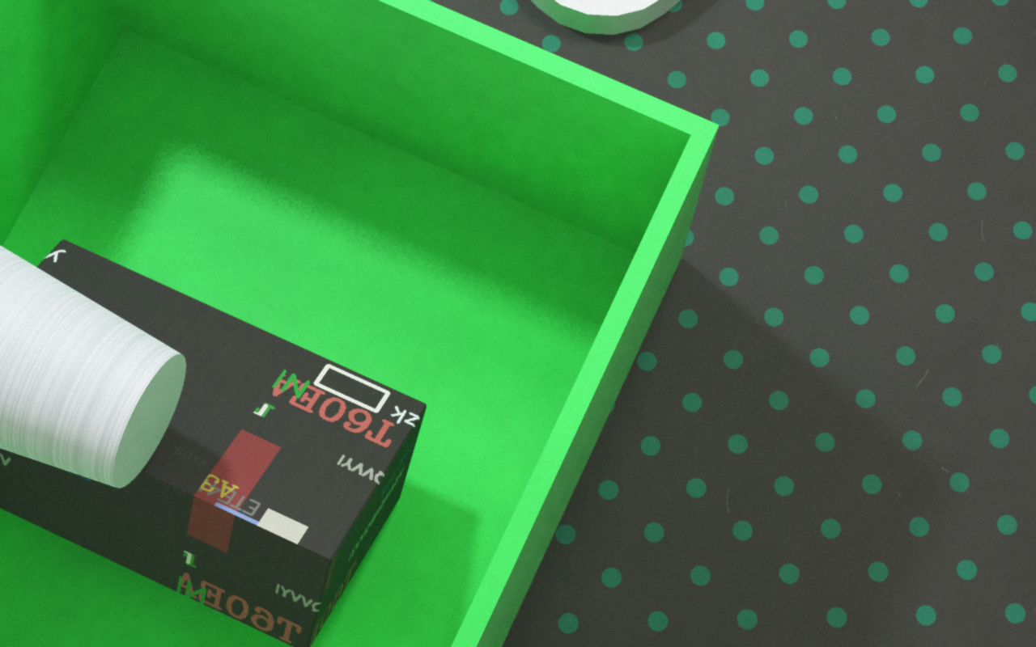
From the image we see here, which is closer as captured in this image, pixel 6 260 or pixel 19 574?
pixel 6 260

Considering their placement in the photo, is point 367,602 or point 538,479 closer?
point 538,479

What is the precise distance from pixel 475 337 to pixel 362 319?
0.054 meters

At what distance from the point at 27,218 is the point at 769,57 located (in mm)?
364

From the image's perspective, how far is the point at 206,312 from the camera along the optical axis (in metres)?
0.842

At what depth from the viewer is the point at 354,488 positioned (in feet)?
2.599

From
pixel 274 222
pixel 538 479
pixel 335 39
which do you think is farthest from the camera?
pixel 274 222

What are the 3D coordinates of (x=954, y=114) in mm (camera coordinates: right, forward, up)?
(211, 936, 101)

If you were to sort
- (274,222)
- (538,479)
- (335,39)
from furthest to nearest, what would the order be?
(274,222), (335,39), (538,479)

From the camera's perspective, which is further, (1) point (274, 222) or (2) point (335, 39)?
(1) point (274, 222)

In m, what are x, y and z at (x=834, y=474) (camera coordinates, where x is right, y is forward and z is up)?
(0.145, 0.889, -0.069)

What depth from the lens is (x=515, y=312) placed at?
0.906m

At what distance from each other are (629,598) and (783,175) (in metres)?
0.216

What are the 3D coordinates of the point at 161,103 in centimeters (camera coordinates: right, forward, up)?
(-17.1, 93.3, 10.6)

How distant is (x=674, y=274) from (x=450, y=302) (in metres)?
0.106

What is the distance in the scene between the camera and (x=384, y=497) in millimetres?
828

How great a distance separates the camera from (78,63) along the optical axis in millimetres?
906

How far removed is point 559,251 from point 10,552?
0.286 m

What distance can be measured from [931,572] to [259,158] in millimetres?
368

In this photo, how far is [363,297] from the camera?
907 millimetres

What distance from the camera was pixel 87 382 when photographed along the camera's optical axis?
0.716 meters

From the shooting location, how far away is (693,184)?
2.487 ft

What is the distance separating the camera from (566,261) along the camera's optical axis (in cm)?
91.2
